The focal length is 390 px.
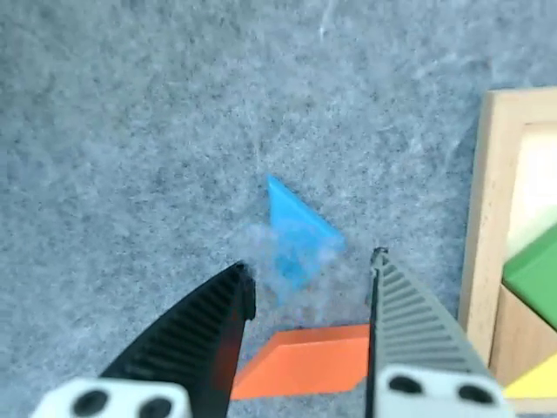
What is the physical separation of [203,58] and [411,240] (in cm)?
9.0

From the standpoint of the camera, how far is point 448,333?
89 millimetres

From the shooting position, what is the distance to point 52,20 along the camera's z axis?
0.119 m

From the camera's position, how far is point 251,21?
0.379 ft

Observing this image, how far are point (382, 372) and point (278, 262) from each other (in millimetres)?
68

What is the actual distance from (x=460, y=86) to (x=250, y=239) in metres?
0.083

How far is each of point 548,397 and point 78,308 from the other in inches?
7.13

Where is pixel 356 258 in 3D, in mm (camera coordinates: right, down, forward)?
(28, 17, 139)

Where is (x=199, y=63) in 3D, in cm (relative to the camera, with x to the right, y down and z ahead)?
(-2.4, -4.5, 12.0)

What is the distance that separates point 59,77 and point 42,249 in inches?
2.49

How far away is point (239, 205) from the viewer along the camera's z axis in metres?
0.135

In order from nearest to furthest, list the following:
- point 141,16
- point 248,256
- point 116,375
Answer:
1. point 116,375
2. point 141,16
3. point 248,256

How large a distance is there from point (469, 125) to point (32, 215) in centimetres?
15.1

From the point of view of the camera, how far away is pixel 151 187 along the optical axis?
135 millimetres

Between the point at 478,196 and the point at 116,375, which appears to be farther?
the point at 478,196

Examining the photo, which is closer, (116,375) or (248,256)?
(116,375)

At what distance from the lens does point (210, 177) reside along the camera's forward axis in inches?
5.22

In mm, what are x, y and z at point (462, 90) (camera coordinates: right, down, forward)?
(55, -36, 118)

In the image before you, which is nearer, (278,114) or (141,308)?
(278,114)

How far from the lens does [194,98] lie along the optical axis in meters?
0.124

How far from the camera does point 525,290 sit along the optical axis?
129 millimetres

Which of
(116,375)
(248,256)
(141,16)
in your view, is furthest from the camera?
(248,256)

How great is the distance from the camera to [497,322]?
0.135 meters
